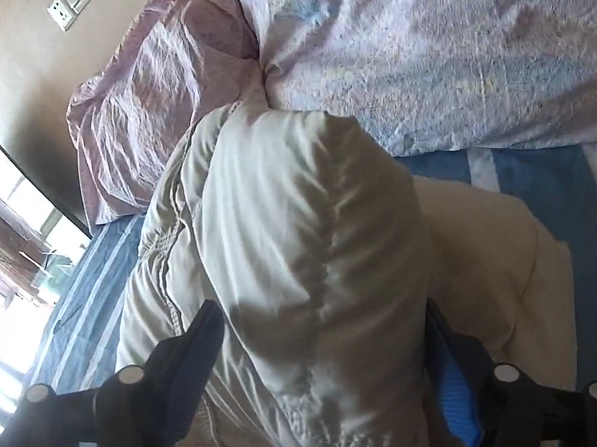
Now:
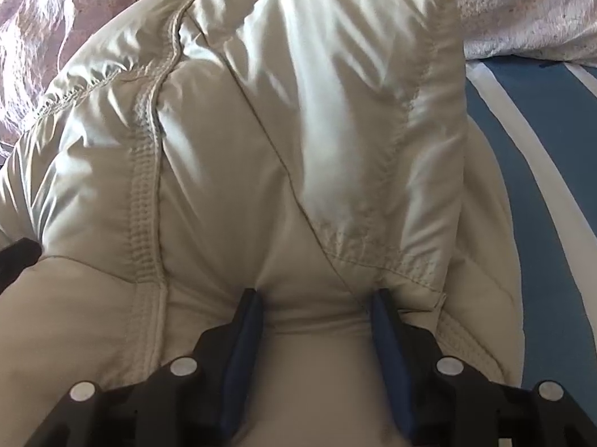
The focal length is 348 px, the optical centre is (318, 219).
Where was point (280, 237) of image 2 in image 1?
hidden
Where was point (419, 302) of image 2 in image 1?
hidden
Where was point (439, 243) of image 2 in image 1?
hidden
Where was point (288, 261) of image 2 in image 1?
hidden
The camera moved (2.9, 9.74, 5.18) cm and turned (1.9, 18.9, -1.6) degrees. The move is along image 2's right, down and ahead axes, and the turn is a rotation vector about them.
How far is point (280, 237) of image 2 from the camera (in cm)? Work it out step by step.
Match in image 1: hidden, so can't triangulate
Depth by eye ≈ 11.3 cm
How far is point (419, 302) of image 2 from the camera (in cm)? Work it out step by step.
Match in image 1: hidden, so can't triangulate
Depth by eye ≈ 11.0 cm
